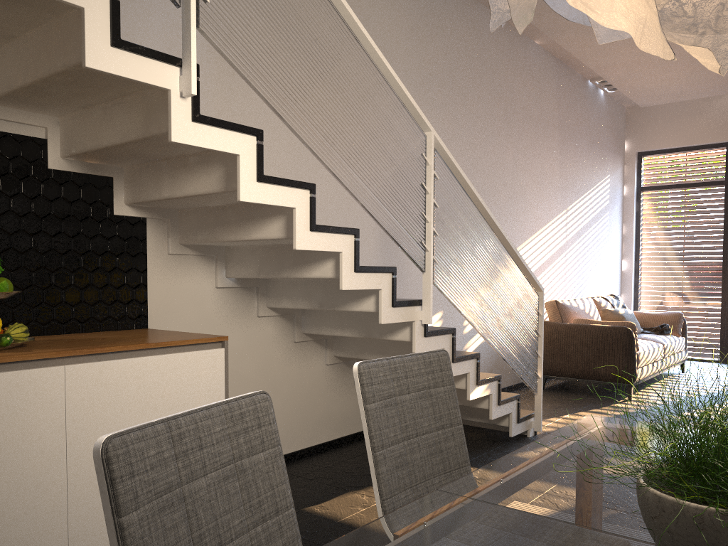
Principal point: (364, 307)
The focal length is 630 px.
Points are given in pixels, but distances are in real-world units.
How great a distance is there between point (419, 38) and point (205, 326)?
2907mm

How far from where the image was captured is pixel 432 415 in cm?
184

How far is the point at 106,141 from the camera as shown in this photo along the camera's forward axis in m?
2.45

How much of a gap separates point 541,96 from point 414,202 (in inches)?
165

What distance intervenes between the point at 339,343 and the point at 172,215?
142cm

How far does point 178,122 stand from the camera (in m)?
2.12

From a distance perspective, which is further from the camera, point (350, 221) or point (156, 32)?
point (350, 221)

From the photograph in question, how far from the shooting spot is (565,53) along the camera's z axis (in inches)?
267

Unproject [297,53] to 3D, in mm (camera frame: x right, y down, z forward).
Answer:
(-261, -997, 2472)

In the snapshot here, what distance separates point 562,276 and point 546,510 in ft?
21.1

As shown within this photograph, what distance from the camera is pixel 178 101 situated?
212cm

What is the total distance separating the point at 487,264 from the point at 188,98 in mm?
2157

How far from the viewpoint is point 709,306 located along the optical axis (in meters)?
8.51

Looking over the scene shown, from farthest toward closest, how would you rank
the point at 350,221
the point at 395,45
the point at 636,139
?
the point at 636,139 > the point at 395,45 > the point at 350,221

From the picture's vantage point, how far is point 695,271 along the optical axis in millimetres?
8595

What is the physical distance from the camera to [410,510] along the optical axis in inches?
45.3

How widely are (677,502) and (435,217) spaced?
2.51 meters

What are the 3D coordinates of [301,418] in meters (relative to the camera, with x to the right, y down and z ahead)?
(-0.39, 0.69, 3.93)

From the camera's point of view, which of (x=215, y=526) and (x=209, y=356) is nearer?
(x=215, y=526)

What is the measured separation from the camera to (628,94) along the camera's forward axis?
25.9 feet

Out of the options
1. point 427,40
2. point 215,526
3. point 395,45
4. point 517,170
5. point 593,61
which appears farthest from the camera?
point 593,61

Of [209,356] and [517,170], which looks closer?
[209,356]

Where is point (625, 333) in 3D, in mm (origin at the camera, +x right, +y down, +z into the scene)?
(2413, 234, 5799)
